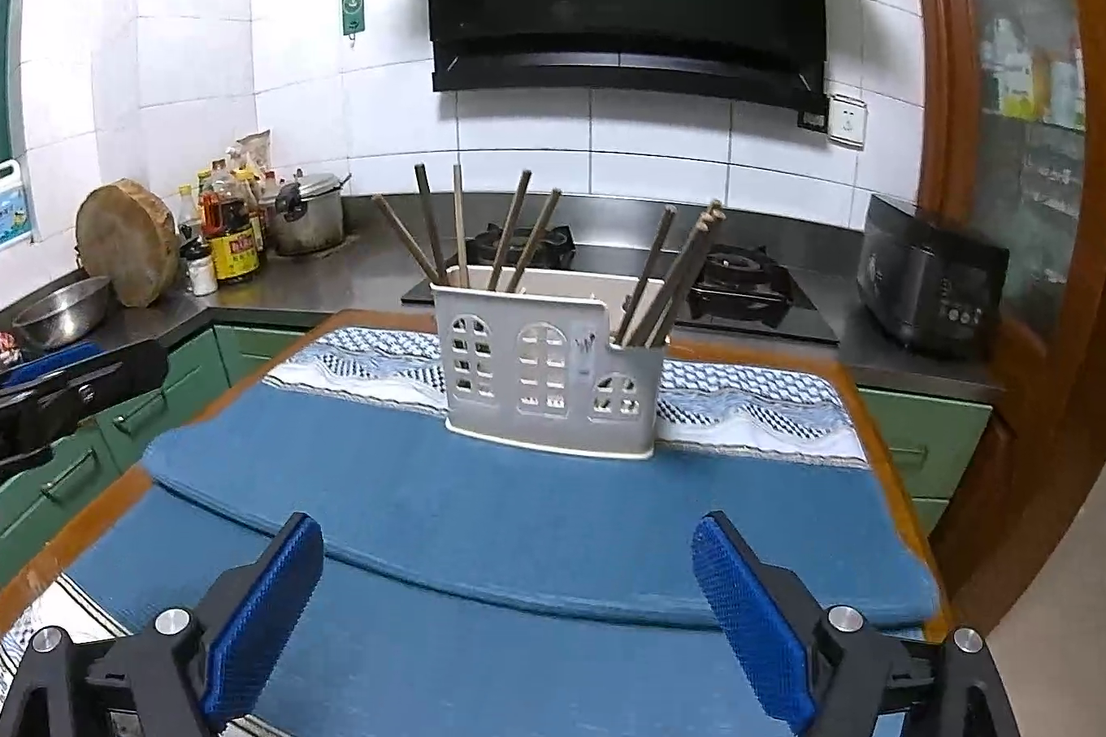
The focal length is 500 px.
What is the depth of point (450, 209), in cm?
120.0
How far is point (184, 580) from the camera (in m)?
0.310
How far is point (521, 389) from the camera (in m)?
0.418
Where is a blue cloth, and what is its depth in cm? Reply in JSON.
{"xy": [426, 505], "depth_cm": 38.0}
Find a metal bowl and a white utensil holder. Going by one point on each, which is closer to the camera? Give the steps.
Metal bowl: at (88, 296), depth ≈ 79.0 cm
White utensil holder: at (535, 370), depth ≈ 40.3 cm
Depths: 40.3 < 79.0
Closer to the camera: white utensil holder
